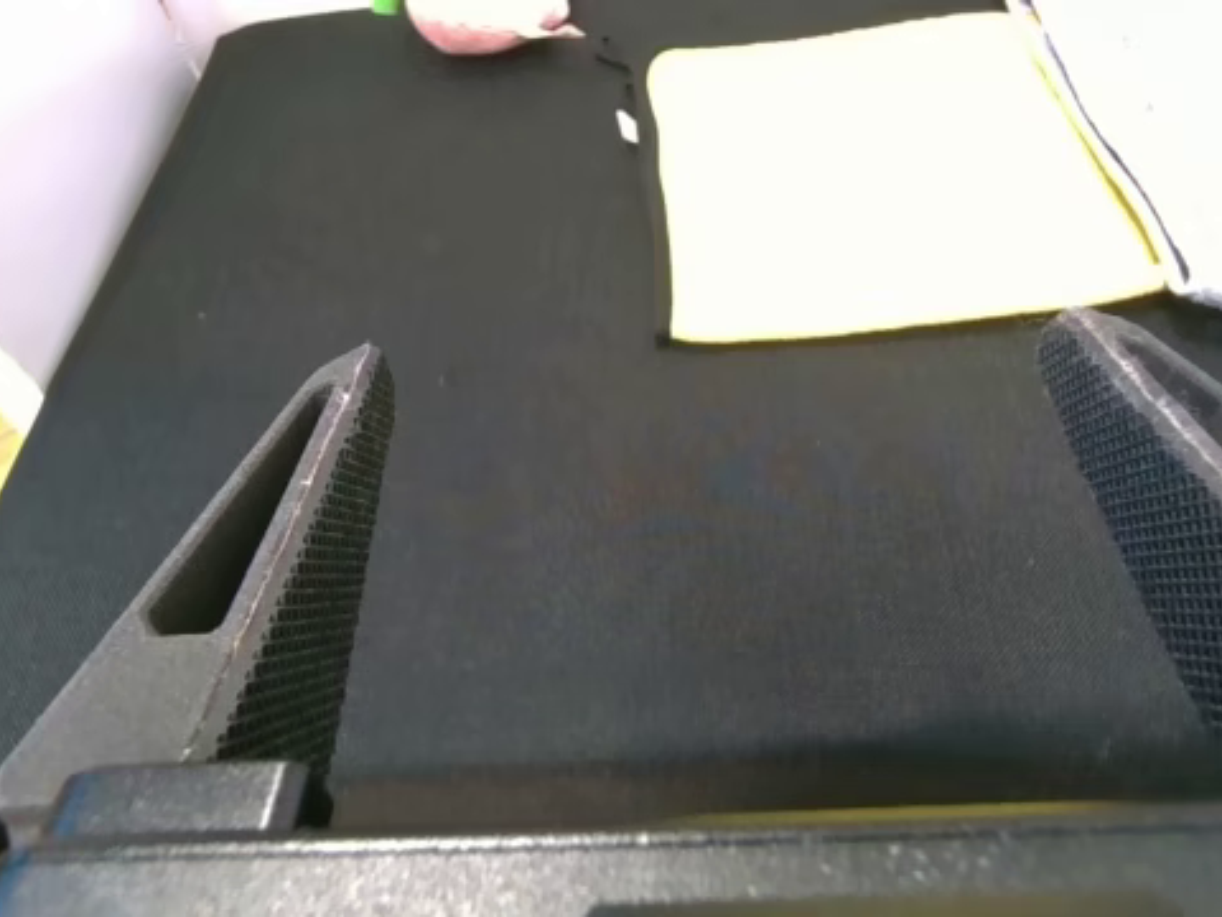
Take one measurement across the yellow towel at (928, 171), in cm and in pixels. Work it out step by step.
Real size ≈ 24.9 cm
Endpoints: (665, 204), (1087, 152)
Size in pixels = √((1087 - 665)² + (204 - 152)²) = 425 px
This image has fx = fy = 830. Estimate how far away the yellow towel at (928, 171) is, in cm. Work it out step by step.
Depth = focal length · real size / size in pixels = 830 · 24.9 / 425 = 48.6 cm
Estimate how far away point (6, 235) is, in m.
0.401
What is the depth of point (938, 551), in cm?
33.6
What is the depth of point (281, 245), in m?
0.477
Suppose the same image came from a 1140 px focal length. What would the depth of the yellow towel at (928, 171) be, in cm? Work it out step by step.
Depth = focal length · real size / size in pixels = 1140 · 24.9 / 425 = 66.8 cm
